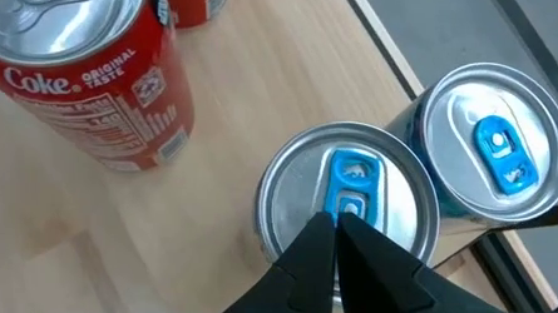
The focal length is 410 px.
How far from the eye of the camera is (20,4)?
0.407 feet

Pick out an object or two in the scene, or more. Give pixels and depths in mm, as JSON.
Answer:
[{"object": "blue-tabbed can", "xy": [287, 198], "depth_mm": 113}, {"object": "Coke can", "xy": [57, 43], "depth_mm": 123}]

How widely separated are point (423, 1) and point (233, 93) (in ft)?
4.321

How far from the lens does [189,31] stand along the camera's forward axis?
265 mm

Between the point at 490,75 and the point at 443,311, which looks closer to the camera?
the point at 443,311

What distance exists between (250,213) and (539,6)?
1.635 metres

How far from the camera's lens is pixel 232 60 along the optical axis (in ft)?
0.866

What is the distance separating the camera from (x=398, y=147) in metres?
0.115

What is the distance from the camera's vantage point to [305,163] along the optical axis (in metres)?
0.116

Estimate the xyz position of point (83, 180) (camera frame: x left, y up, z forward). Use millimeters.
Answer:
(129, -16, 277)

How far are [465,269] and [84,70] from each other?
11.02 inches

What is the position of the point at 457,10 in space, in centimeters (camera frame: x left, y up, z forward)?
(-61.6, 50.5, 137.4)

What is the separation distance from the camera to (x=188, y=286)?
0.227m

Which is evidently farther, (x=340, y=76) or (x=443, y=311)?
(x=340, y=76)

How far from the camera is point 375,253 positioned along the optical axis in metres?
0.078

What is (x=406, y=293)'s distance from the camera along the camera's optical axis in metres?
0.063

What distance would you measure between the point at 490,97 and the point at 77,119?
0.141m

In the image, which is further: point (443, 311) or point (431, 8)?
point (431, 8)
